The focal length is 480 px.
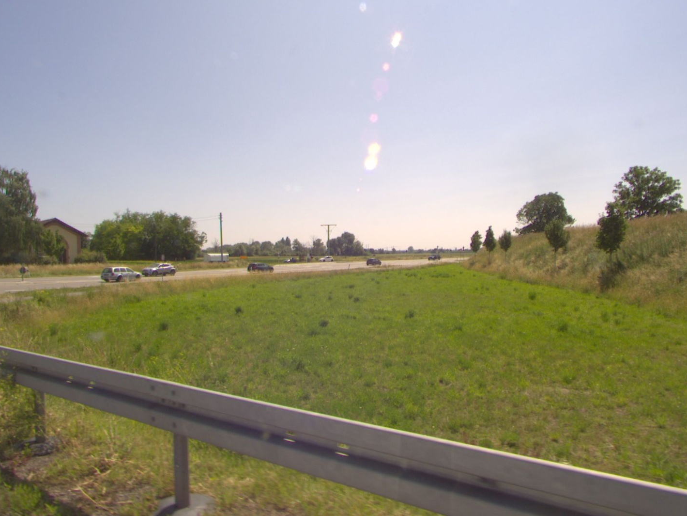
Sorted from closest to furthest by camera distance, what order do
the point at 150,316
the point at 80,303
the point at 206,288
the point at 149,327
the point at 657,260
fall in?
the point at 149,327 < the point at 150,316 < the point at 80,303 < the point at 657,260 < the point at 206,288

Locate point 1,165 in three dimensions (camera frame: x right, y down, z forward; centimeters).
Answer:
(-5451, -1421, 7510)

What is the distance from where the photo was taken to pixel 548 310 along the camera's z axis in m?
28.0

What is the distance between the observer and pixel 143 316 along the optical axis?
86.2ft

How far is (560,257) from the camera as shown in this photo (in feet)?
169

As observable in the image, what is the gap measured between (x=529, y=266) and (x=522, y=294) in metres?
23.3

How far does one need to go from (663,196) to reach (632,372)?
194 ft

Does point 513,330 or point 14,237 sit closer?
point 513,330

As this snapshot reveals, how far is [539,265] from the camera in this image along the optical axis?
176ft

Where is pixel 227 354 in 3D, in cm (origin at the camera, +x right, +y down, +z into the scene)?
(-401, 322, 1631)

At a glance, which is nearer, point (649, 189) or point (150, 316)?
point (150, 316)

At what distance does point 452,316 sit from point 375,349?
9.66 meters

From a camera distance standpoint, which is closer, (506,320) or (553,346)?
(553,346)

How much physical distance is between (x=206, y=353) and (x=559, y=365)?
11.8 metres

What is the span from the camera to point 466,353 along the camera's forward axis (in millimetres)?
16661

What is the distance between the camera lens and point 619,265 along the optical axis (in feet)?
119

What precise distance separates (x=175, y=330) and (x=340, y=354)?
9222 millimetres

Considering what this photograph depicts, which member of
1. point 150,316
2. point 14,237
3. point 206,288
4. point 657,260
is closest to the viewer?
point 150,316

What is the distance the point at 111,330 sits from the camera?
71.0 ft

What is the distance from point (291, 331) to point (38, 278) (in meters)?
40.1

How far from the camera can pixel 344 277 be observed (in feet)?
206

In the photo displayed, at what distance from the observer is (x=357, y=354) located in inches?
640

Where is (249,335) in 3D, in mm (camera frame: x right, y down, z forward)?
(-3976, 3158, 20048)
